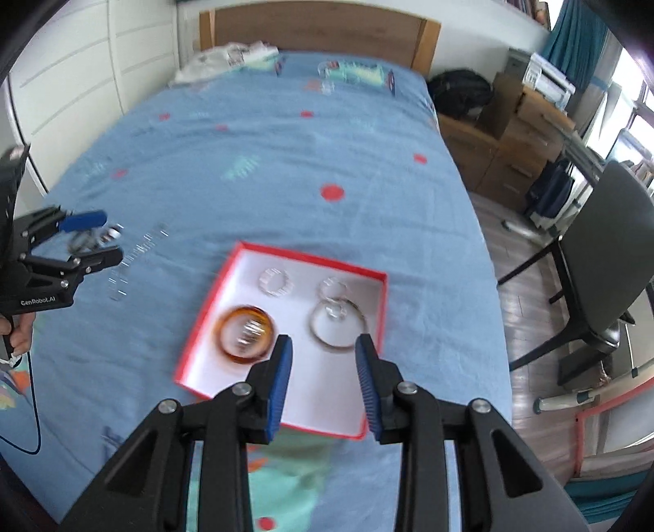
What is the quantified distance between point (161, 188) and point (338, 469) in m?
0.558

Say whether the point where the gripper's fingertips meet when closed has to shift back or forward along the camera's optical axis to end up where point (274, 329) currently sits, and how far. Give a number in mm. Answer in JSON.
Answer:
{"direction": "forward", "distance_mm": 163}

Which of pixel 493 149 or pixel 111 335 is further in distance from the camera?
pixel 493 149

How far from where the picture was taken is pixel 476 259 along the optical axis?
39.8 centimetres

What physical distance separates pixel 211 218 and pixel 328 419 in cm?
34.5

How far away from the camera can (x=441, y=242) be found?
15.72 inches

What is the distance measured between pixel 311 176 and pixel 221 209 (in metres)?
0.186

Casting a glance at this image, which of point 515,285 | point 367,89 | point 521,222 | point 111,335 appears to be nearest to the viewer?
point 111,335

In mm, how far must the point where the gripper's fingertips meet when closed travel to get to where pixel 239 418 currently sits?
69

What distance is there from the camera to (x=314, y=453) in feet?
0.716

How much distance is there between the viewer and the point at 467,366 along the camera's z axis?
0.282 meters

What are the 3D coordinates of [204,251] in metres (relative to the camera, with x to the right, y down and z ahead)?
(-0.177, -0.037, 0.344)

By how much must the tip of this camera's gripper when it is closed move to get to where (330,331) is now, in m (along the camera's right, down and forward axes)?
(0.008, 0.031, 0.173)

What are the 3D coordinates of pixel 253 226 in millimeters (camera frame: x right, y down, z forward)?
(-110, -77, 377)

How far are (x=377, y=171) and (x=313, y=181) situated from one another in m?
0.148

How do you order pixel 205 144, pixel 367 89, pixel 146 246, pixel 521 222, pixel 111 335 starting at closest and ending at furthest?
1. pixel 111 335
2. pixel 146 246
3. pixel 205 144
4. pixel 367 89
5. pixel 521 222

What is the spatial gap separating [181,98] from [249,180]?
812 millimetres

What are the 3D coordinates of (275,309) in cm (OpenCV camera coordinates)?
(-6.1, 4.3, 31.4)

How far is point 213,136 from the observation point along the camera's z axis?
0.535 m

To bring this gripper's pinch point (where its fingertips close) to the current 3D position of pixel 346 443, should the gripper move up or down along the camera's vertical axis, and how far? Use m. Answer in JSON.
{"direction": "down", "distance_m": 0.144}

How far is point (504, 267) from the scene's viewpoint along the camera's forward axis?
3.469ft

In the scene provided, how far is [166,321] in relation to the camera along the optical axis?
0.910 ft

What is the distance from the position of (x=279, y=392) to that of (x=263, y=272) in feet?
0.883

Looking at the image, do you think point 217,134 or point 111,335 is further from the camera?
point 217,134

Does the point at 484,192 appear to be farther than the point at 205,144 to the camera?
Yes

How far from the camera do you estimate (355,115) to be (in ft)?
2.195

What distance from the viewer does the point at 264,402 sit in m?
0.072
